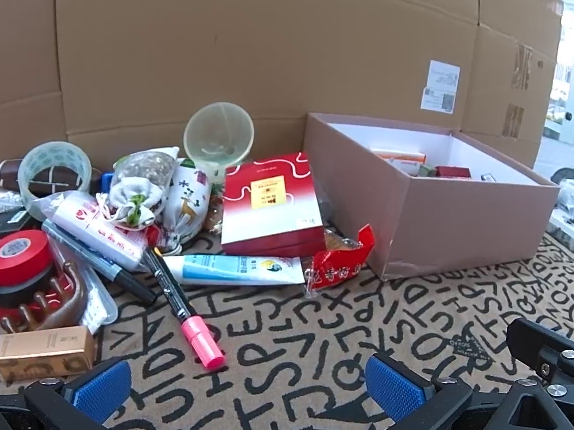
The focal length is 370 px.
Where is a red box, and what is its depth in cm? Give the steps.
Position in the image: (271, 203)
Edge pixels: (223, 213), (317, 202)
Size in the image = √((317 − 223)² + (213 − 202)²) = 95 px
Physical size ≈ 10.0 cm
Distance = focal length × physical size / size in the image = 370 × 10.0 / 95 = 38.9 cm
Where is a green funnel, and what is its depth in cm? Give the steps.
Position in the image: (219, 132)
Edge pixels: (194, 162), (245, 111)
Size in the image = √((245 − 194)² + (162 − 111)²) = 72 px
Physical size ≈ 9.2 cm
Distance = focal length × physical size / size in the image = 370 × 9.2 / 72 = 47.3 cm
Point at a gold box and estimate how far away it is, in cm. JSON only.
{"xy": [45, 350], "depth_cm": 24.9}
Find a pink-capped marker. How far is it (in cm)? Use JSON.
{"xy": [184, 313], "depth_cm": 30.0}
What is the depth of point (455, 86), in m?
0.538
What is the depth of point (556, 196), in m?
0.386
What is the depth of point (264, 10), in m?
0.414
